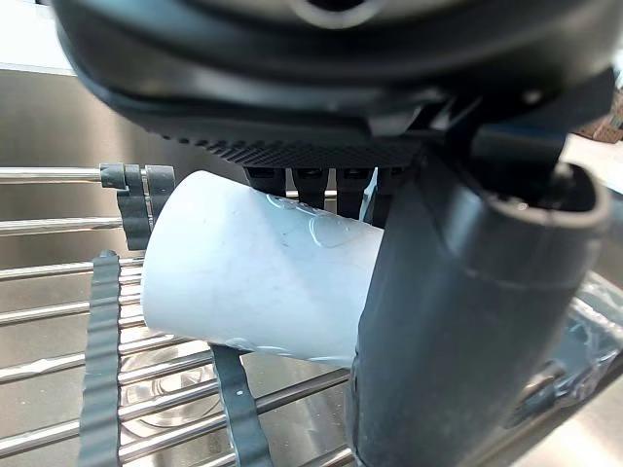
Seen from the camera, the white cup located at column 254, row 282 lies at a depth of 0.087 m.
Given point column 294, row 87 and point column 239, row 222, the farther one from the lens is point column 239, row 222.
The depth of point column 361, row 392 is 0.080 m.
